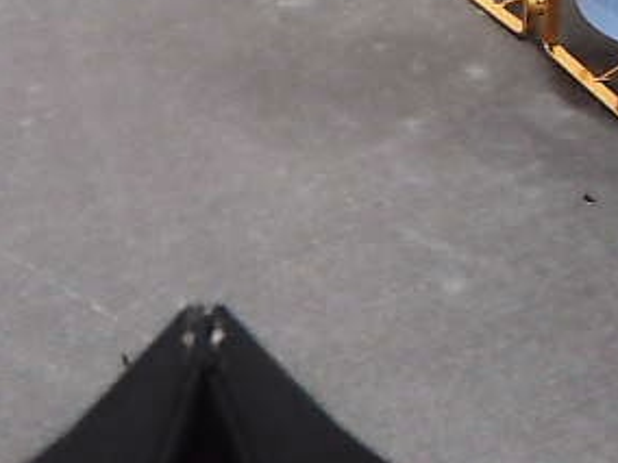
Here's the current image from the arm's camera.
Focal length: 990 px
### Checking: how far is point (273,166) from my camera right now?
13.5 inches

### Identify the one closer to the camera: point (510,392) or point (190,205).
Point (510,392)

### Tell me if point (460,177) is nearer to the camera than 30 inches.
Yes

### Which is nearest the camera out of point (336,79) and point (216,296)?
Point (216,296)

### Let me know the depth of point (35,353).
11.4 inches

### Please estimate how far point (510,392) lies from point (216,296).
3.5 inches

